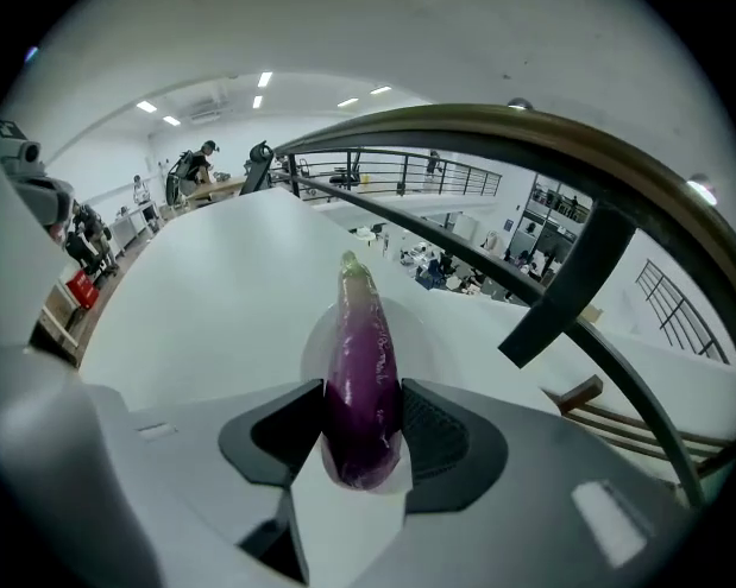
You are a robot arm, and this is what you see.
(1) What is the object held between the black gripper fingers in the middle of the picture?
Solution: It is a purple eggplant.
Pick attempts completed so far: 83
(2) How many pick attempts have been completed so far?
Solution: So far, 83 pick attempts have been completed.
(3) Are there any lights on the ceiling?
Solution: Yes, several.
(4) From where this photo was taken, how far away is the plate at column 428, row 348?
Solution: The plate at column 428, row 348 sits about 19.2 centimeters away.
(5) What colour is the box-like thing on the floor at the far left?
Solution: Bright red.
